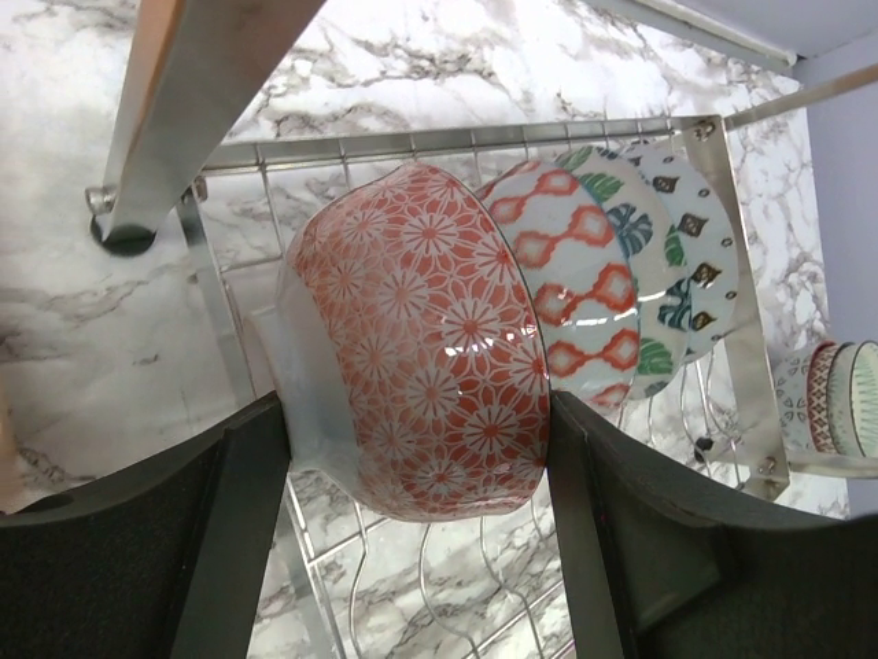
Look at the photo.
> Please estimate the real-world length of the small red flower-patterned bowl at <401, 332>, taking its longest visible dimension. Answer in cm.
I'd guess 9.3 cm.
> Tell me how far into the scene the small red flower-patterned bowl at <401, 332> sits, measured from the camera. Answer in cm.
Depth: 12.4 cm.
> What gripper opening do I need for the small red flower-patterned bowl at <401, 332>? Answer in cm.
Roughly 6.5 cm.
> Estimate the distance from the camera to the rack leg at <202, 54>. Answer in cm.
Roughly 8.1 cm.
